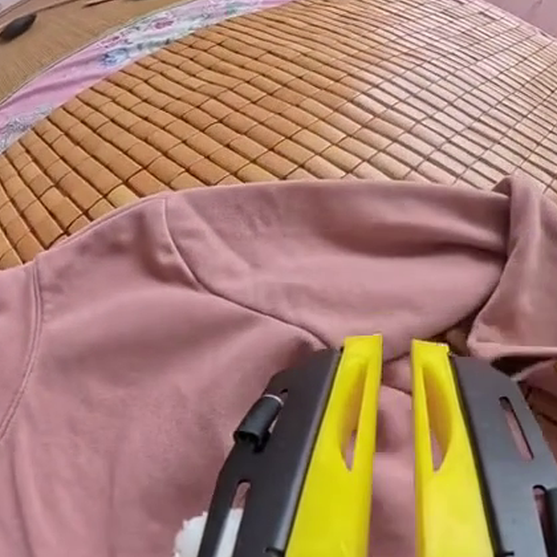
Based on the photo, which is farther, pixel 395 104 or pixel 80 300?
pixel 395 104

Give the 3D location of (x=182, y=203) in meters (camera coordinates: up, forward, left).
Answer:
(0.061, 0.311, 0.080)

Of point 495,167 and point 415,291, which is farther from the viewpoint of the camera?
point 495,167

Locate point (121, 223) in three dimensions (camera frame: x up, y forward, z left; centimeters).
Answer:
(4.7, 30.6, 13.1)

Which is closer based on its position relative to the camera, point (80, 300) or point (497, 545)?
point (497, 545)

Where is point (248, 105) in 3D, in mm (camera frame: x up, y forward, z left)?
(200, 425, 44)

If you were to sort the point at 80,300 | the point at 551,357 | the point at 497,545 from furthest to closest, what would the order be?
the point at 80,300
the point at 551,357
the point at 497,545

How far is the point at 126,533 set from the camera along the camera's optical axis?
0.185m

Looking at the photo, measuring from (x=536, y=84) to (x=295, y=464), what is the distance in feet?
2.091

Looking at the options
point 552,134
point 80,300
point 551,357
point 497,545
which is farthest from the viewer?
point 552,134

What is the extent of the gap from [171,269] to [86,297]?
6.9 centimetres

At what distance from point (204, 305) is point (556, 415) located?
270mm

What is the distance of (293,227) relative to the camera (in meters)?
0.288

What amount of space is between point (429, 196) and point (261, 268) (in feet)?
0.488

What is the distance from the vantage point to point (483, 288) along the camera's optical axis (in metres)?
0.244

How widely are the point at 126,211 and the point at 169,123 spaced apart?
0.160 metres

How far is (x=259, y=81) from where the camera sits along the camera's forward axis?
0.451m

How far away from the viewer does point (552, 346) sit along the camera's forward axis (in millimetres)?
188

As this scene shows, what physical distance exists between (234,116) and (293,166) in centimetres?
11.3

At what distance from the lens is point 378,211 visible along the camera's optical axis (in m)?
0.289

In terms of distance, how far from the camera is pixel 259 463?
78 mm

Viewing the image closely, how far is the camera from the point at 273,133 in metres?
0.394

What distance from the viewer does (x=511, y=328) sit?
0.722 ft
